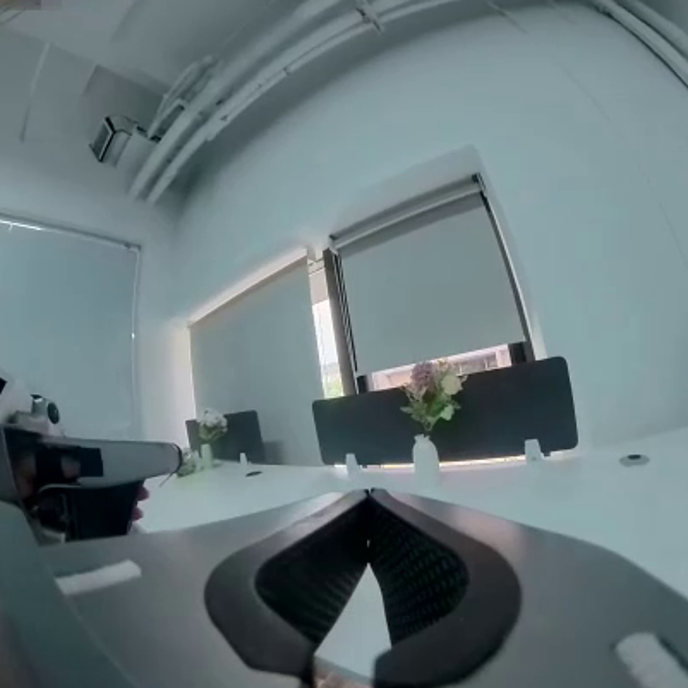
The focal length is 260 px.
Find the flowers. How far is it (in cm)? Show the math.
Position in the image: (429, 395)
Endpoints: (408, 414), (455, 371)
Apparent size = sqrt((455 - 408)**2 + (414 - 371)**2) = 64 px
Actual size ~ 15.0 cm
Depth = focal length * actual size / apparent size = 260 * 15.0 / 64 = 60.9 cm
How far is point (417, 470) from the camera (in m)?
0.598
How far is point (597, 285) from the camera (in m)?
0.573
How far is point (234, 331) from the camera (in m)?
1.420
